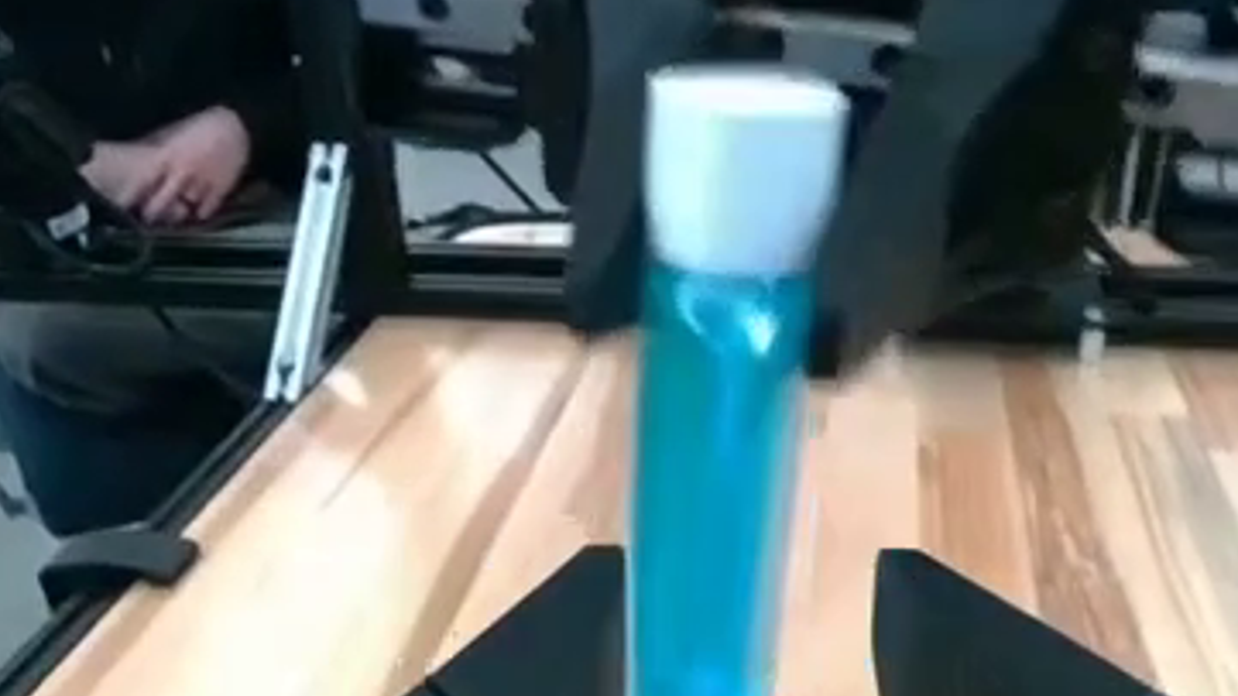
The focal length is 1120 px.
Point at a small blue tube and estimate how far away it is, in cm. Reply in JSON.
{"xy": [711, 516], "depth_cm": 13.4}
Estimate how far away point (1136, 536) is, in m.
0.46
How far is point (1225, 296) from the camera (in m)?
0.62
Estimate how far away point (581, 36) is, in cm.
17.4
